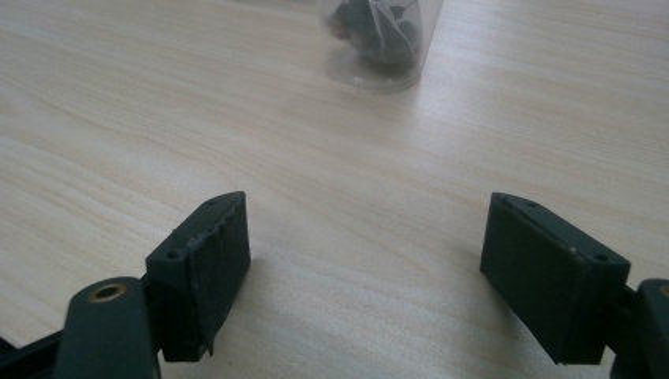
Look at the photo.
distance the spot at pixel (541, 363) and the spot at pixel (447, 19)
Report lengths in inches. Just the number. 7.4
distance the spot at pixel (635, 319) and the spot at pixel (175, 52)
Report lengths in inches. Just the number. 8.1
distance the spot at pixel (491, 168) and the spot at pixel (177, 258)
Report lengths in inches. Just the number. 4.4
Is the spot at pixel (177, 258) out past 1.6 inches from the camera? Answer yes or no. Yes.
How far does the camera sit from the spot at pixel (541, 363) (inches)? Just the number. 3.4
